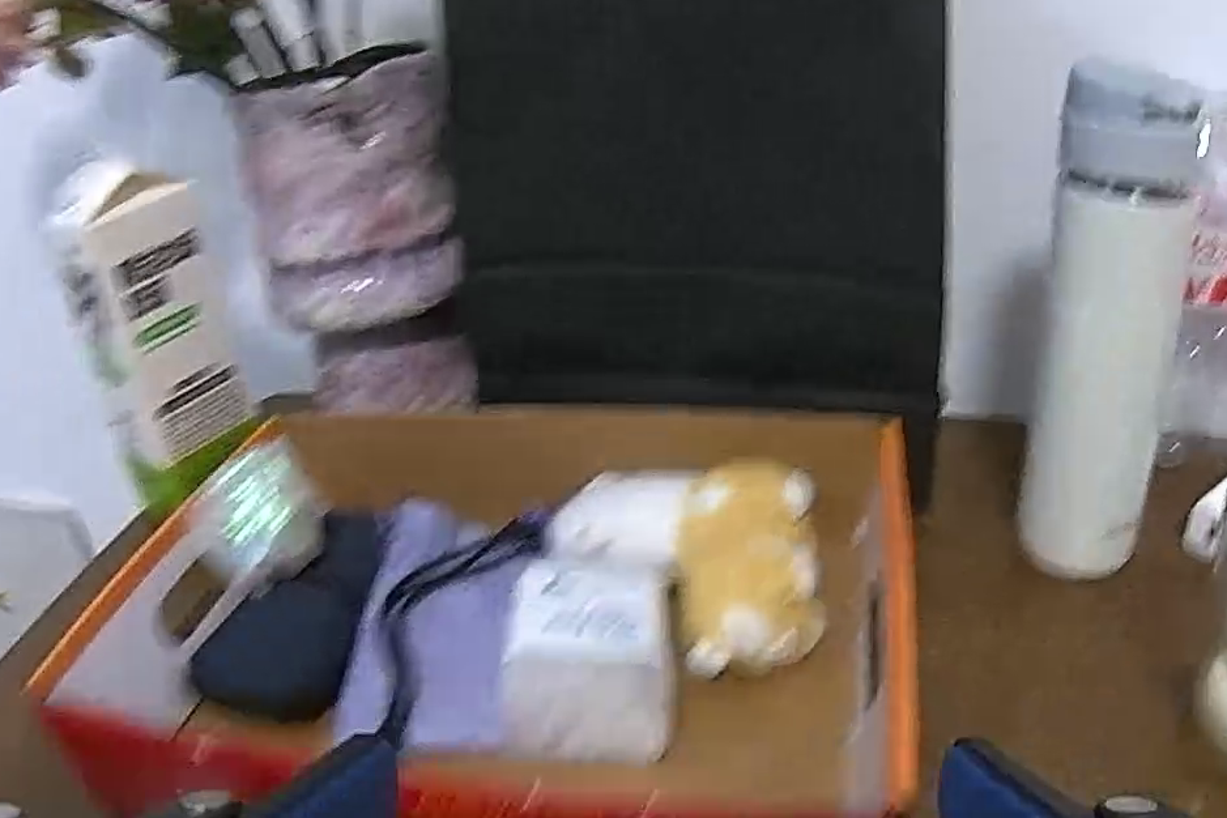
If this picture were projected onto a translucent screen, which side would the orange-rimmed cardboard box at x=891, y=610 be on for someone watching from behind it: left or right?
left

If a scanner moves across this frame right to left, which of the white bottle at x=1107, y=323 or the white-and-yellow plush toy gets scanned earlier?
the white bottle

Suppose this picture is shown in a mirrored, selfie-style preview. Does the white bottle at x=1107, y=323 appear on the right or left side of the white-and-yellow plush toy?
left

